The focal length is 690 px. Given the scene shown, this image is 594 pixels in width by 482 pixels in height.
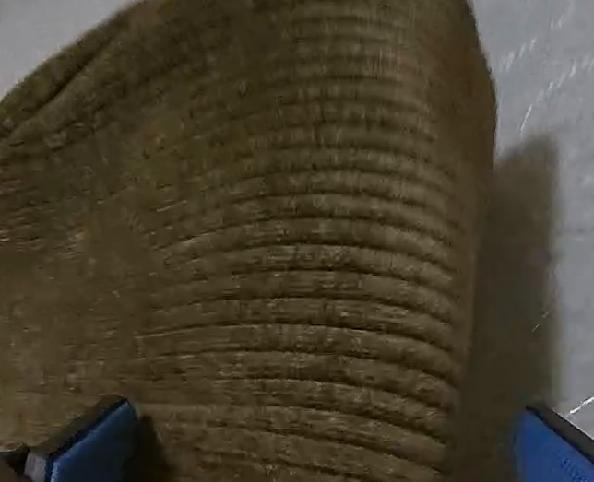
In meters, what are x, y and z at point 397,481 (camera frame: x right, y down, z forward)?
(0.017, 0.043, 0.116)

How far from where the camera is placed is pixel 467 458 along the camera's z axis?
7.45 inches

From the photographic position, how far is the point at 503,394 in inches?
8.38

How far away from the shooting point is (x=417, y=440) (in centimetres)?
11.9

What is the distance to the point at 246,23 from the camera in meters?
0.166

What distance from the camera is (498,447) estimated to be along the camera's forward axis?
0.612 feet

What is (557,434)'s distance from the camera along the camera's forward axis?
10.6 centimetres

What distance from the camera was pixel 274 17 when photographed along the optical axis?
16.4 centimetres

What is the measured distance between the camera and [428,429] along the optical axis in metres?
0.120

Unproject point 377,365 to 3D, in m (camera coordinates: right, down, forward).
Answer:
(0.015, 0.023, 0.127)

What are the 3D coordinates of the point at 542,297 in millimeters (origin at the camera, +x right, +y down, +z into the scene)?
(86, 19, 230)

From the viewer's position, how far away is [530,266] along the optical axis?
9.46 inches
